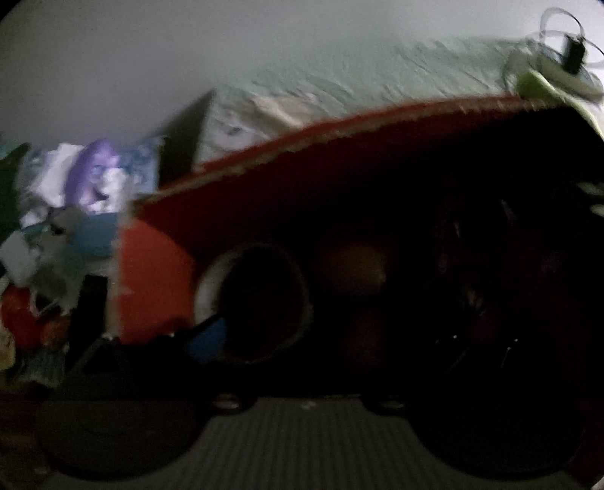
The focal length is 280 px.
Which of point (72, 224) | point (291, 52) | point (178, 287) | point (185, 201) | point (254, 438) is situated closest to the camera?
point (254, 438)

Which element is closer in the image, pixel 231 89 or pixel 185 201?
pixel 185 201

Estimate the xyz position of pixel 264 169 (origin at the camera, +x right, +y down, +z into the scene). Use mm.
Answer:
(-21, -36, 123)

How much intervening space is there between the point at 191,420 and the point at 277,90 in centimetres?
40.5

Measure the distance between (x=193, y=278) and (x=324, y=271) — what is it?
0.294ft

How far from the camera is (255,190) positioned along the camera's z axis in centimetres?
13.5

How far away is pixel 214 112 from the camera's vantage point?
0.365 m

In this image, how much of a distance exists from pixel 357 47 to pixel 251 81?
0.621 ft

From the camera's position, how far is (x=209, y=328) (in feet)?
0.384

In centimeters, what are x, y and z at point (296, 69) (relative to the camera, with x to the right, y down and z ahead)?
(-2.0, -28.0, 37.4)

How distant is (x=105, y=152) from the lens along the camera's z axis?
35.8 centimetres

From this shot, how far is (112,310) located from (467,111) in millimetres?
191

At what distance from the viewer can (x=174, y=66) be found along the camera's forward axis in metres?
0.358

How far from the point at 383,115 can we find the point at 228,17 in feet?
1.258

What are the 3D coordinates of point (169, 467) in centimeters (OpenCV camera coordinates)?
(-2.5, 4.0, 3.4)

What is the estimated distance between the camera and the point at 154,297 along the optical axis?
132 mm

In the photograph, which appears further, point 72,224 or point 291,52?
point 291,52

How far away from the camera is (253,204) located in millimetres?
145

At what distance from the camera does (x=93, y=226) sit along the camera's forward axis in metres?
0.304

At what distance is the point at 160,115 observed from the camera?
433 millimetres

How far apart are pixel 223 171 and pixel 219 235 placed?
0.185ft

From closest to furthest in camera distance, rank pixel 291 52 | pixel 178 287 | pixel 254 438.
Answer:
1. pixel 254 438
2. pixel 178 287
3. pixel 291 52

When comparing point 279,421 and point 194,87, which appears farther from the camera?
point 194,87
